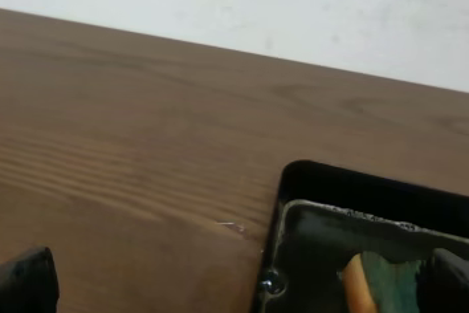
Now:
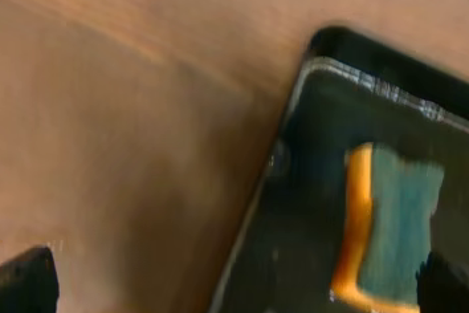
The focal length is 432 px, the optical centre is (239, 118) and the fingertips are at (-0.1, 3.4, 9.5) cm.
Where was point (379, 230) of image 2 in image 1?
out of view
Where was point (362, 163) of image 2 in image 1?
[354, 272]
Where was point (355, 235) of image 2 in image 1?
out of view
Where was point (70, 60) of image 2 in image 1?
[69, 225]
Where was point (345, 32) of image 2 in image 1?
[307, 163]
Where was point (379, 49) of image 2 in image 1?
[342, 176]
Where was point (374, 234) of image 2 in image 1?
out of view
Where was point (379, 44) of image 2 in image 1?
[340, 168]
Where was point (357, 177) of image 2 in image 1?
[353, 285]
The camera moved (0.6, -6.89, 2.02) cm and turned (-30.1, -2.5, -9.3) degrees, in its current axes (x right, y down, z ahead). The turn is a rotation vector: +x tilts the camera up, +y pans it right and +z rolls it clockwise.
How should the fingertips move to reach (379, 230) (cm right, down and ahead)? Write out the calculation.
Same point in image 1: out of view, so can't triangulate
Depth by eye: about 24.5 cm
Right of the camera = (x - centre x) * depth / focal length = (379 - 239) * 24.5 / 432 = 7.9 cm
Down from the camera = (y - centre y) * depth / focal length = (230 - 118) * 24.5 / 432 = 6.4 cm
From the fingertips = (right, down, depth) - fingertips = (7.9, 6.4, 24.5) - (-0.1, 3.4, 9.5) = (8.0, 3.0, 15.0) cm
Would closing now pinch that exact spot? no
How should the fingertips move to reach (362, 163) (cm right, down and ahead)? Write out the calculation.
Same point in image 1: (354, 272)
Lens distortion: small
With the camera's turn undone = (354, 272) rotated by (30.1, 2.5, 9.3) degrees = (361, 57)
Parallax in y = 57 - 163 = -106 px
Pixels from centre = 57 - 118 = -61 px
Depth = (focal length * move down - pixels from centre * move ahead) / parallax = (432 * (-6.89) - (-61) * 2.02) / (-106) = (-2976.48 - (-123.22)) / (-106) = -2853.26 / (-106) = 26.9 cm
Right of the camera = (x - centre x) * depth / focal length = (362 - 239) * 26.9 / 432 = 7.7 cm
Down from the camera = (y - centre y) * depth / focal length = (163 - 118) * 26.9 / 432 = 2.8 cm
From the fingertips = (right, down, depth) - fingertips = (7.7, 2.8, 26.9) - (-0.1, 3.4, 9.5) = (7.8, -0.6, 17.4) cm
Would closing now pinch that exact spot? no
